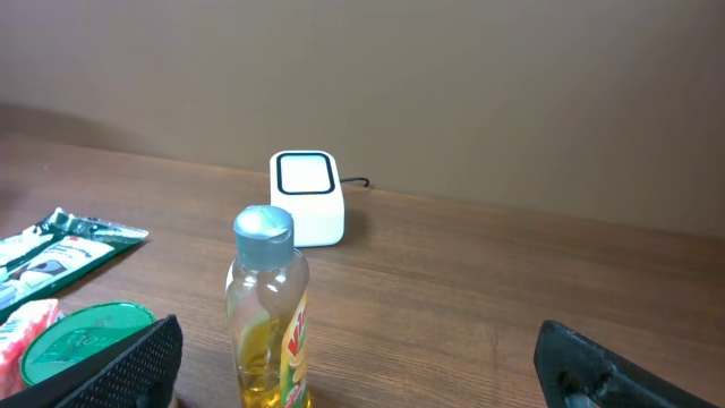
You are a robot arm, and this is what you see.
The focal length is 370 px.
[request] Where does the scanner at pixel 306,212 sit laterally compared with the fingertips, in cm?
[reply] Left 6.6 centimetres.
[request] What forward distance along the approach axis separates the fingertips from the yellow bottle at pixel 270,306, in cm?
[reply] 8.5 centimetres.
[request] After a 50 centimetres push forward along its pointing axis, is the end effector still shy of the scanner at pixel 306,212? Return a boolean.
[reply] False
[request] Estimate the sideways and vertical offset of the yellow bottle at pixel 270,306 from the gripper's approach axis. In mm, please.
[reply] Left 48 millimetres / down 62 millimetres.
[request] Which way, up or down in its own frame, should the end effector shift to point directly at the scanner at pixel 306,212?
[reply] Down.
